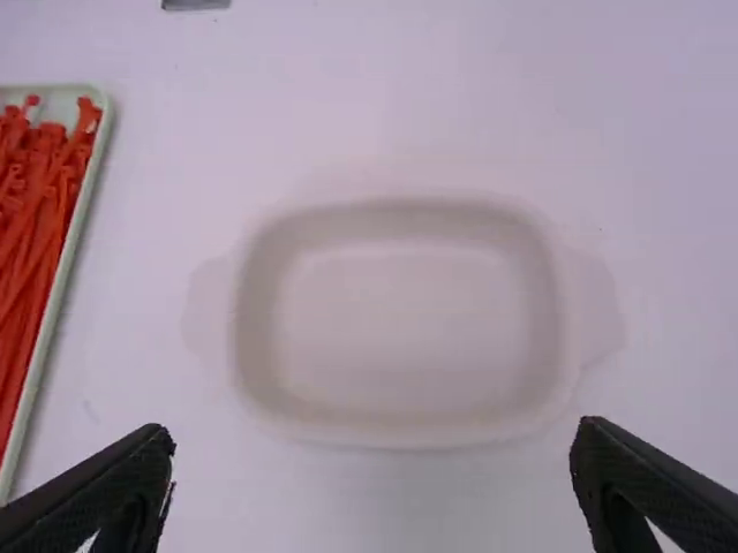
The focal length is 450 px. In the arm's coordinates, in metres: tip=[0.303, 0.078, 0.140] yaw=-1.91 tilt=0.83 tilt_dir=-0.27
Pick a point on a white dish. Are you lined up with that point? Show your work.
White dish: pixel (405, 323)
Going straight down, the gripper lands at: (398, 455)
Error right in the picture ≈ 0.007 m
Error up in the picture ≈ 0.077 m
Picture right, in the arm's axes = (cos(yaw), sin(yaw)) = (cos(-1.91), sin(-1.91)) = (-0.333, -0.943)
Picture up, in the arm's axes = (-sin(yaw), cos(yaw)) = (0.943, -0.333)
Move = error right · picture right + error up · picture up = 0.007 · (-0.333, -0.943) + 0.077 · (0.943, -0.333) = (0.070, -0.032) m
New position = tip + move = (0.303, 0.078) + (0.070, -0.032) = (0.373, 0.046) m
Length of the move = √(0.070² + (-0.032)²) = 0.077 m
Lined up (within 0.02 m)? 0.077 ≥ 0.02, so no
